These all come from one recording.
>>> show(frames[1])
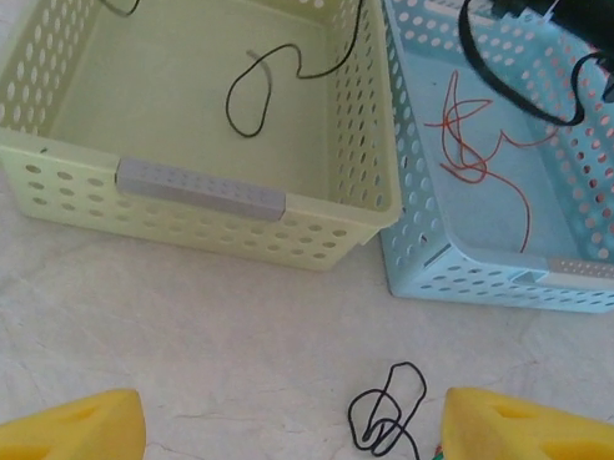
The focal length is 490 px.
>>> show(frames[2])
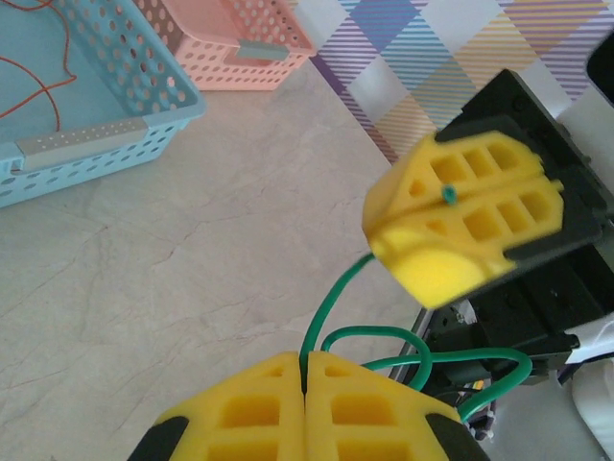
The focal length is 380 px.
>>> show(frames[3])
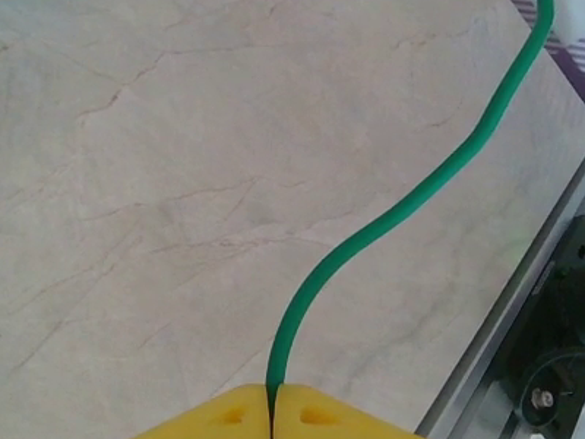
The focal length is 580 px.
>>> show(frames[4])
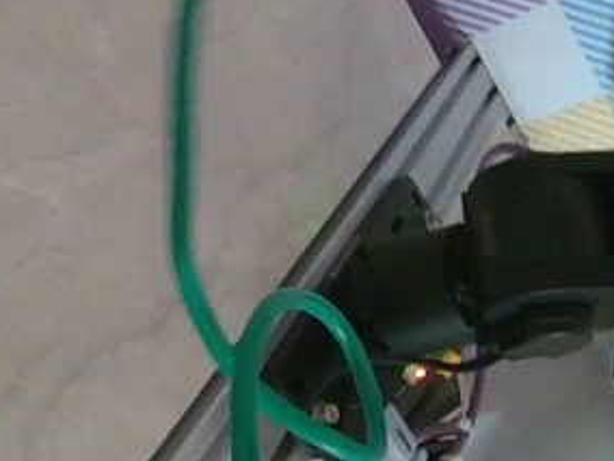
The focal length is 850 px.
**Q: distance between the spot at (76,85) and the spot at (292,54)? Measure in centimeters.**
~16.9 centimetres

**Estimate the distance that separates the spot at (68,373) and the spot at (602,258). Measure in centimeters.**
~22.4 centimetres

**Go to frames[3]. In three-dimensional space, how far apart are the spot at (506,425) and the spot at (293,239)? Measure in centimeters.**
~17.9 centimetres

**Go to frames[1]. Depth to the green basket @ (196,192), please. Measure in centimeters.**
~22.4 centimetres

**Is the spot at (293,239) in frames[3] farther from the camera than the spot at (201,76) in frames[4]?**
No

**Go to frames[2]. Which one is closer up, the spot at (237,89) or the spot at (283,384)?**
The spot at (283,384)

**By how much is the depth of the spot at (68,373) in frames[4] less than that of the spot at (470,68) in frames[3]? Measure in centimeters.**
17.0 centimetres

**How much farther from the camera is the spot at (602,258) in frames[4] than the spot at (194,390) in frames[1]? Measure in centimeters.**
11.1 centimetres

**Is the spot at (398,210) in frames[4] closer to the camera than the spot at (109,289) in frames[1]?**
No

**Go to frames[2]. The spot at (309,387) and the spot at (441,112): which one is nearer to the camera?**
The spot at (309,387)

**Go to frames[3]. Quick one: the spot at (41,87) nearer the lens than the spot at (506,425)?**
Yes

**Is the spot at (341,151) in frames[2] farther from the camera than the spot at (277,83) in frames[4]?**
Yes

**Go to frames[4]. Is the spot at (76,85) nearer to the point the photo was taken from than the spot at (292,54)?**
Yes

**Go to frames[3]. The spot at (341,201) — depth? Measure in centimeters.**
~34.4 centimetres

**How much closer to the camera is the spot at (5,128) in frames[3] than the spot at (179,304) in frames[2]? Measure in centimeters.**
5.5 centimetres

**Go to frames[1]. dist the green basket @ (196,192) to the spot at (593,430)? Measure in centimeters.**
~18.4 centimetres

